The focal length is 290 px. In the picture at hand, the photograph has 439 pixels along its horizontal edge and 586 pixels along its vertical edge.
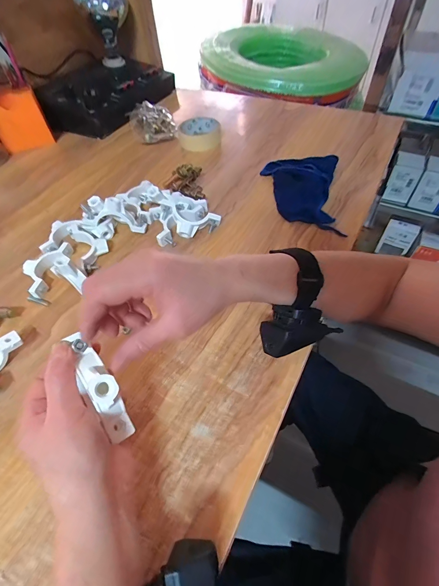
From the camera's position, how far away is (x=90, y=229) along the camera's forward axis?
0.431m

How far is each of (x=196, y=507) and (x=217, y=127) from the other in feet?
2.098

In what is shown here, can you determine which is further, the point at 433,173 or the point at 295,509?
the point at 295,509

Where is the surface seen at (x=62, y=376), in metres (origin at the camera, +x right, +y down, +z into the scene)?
(-0.108, 0.057, 0.201)

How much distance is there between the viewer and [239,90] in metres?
0.843

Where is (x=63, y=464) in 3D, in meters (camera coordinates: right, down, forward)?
(-0.096, 0.105, 0.180)

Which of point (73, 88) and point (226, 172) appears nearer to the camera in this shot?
point (226, 172)

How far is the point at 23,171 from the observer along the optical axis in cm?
60.8

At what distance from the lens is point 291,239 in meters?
0.422

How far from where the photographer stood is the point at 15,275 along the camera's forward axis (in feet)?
1.339

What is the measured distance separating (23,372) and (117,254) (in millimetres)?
185

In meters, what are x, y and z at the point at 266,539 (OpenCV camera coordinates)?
(0.118, 0.628, 0.746)

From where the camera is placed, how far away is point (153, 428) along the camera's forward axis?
273 millimetres

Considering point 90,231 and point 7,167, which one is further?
point 7,167

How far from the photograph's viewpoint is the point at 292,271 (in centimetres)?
26.4

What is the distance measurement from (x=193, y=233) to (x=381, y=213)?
66.2cm

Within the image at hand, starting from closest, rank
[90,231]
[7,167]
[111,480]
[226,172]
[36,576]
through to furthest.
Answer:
[111,480] < [36,576] < [90,231] < [226,172] < [7,167]

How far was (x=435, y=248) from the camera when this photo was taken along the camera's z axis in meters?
0.858

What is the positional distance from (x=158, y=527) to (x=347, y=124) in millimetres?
745

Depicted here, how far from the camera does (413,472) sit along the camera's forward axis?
370 mm

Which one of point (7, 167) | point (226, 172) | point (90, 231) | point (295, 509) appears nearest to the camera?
point (90, 231)

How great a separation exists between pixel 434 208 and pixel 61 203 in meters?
0.872

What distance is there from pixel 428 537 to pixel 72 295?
42.6cm
